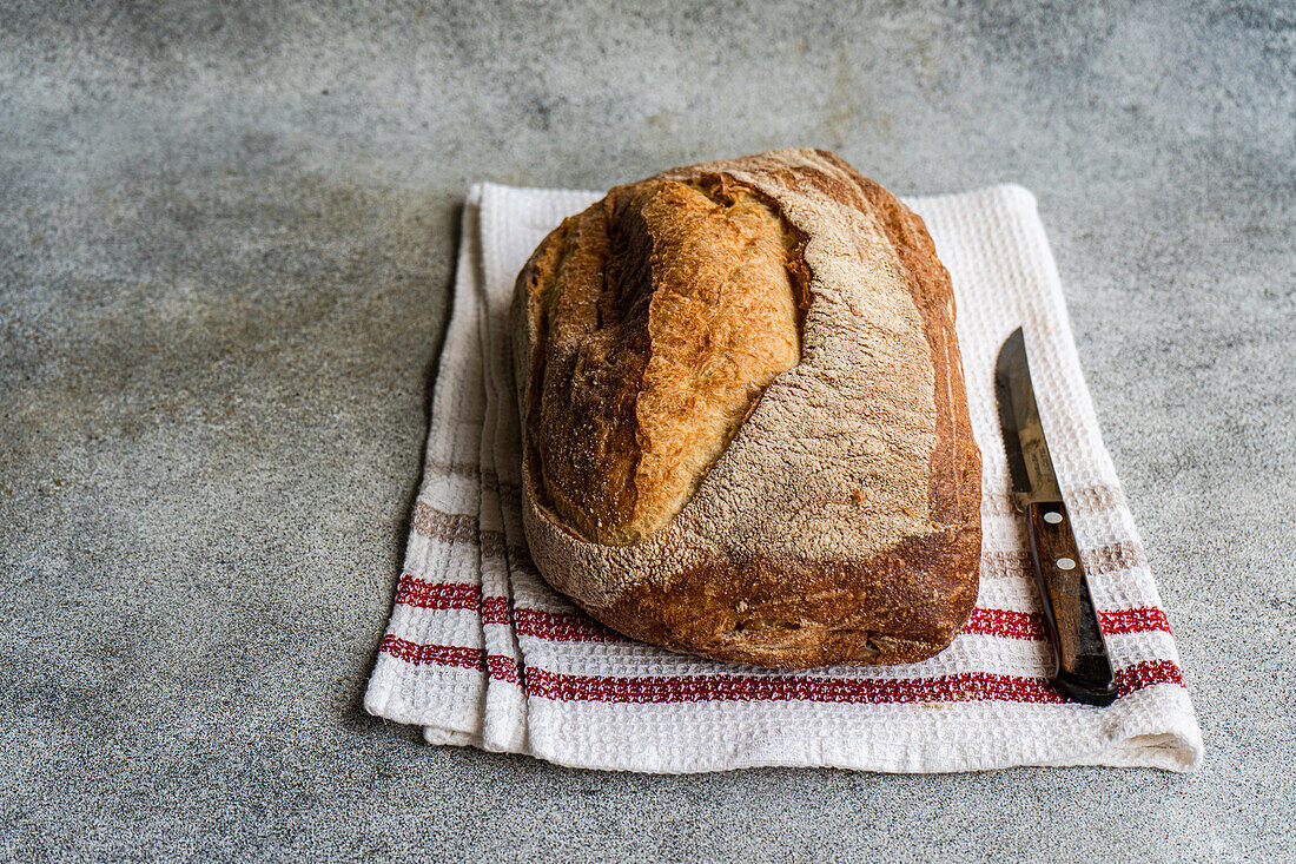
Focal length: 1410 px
Q: Ranking pixel (x=1055, y=456) and the loaf of bread located at (x=751, y=417) by distance from the camera, which comes out farther?
A: Pixel (x=1055, y=456).
Q: 30 centimeters: is the kitchen towel located at (x=741, y=714) farther than that from the camera? (Y/N)
A: Y.
Q: Which is nearer to the camera, would you say: pixel (x=1148, y=468) or pixel (x=731, y=360)?
A: Pixel (x=731, y=360).
Q: I want to know how far the bread knife located at (x=1051, y=538) is from the camera.
A: 67.0 centimeters.
Q: Guess how far pixel (x=901, y=591) is from the lens.
A: 59.8 centimeters.
Q: Estimate how far the loaf of bread located at (x=751, y=417) lies from the bread knife located at (x=1051, y=538) in the physical scene.
A: 16.8 centimeters.
Q: From pixel (x=1148, y=468), how far is the kitchen towel located at (x=741, y=714)?
A: 27.4 centimeters.
